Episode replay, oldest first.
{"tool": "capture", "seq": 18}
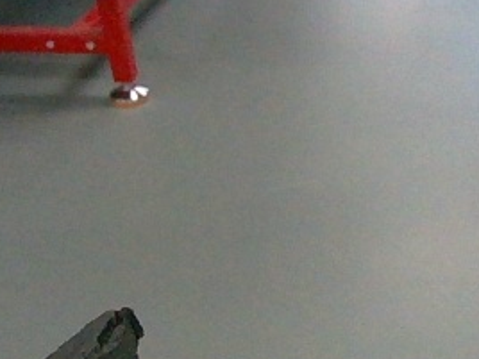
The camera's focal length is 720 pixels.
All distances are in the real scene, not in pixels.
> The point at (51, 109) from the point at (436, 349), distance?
96 centimeters
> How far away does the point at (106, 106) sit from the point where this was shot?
151 centimeters
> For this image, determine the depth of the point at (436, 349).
85 centimeters
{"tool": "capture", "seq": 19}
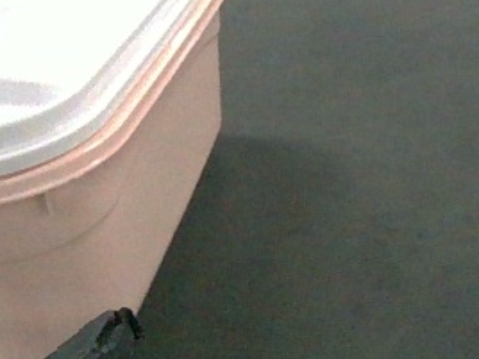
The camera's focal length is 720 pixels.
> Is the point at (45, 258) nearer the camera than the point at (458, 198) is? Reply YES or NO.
YES
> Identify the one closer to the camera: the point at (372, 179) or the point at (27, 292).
the point at (27, 292)
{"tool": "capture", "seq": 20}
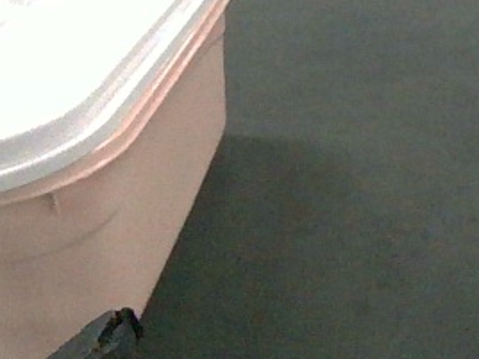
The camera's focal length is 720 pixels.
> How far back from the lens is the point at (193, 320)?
42 centimeters
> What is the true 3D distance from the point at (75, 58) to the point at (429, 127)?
35 centimeters
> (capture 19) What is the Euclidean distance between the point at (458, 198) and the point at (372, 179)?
7 centimeters
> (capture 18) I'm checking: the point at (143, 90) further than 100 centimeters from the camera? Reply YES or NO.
YES
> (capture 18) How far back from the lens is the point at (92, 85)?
160 centimeters
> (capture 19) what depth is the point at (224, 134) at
61 centimeters
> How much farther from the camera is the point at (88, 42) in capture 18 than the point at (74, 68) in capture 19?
114 centimeters
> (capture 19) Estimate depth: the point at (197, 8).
43 centimeters
